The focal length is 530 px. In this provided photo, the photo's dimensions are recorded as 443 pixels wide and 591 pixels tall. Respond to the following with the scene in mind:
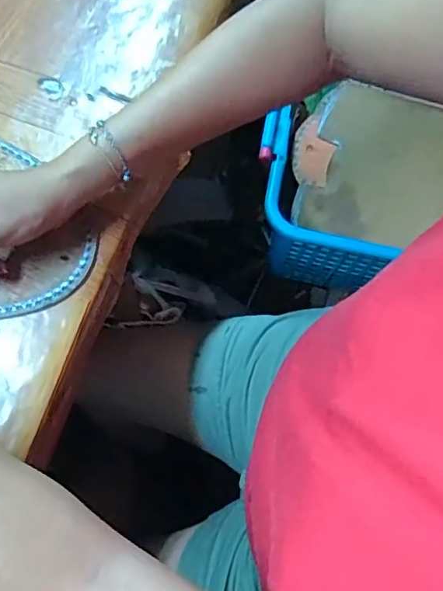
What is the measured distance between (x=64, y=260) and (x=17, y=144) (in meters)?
0.113

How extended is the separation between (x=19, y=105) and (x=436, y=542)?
1.371 ft

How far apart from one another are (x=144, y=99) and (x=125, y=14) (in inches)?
6.55

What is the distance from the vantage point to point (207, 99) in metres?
0.366

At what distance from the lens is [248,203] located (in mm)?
937

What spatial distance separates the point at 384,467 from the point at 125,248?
25.6 cm

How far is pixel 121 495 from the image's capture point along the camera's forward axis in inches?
31.67

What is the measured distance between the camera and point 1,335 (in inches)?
14.56

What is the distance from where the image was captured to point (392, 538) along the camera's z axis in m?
0.229

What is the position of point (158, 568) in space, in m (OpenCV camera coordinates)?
(-0.036, 0.148, 0.283)

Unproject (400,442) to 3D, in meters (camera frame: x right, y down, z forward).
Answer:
(0.076, 0.066, 0.249)

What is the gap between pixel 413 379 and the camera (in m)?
0.257

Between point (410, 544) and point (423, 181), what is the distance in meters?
0.456

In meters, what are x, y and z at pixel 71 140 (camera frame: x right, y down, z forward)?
(-0.127, -0.126, 0.426)

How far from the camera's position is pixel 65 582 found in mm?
252

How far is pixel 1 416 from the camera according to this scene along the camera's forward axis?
13.72 inches

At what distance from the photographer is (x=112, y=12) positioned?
1.541 feet
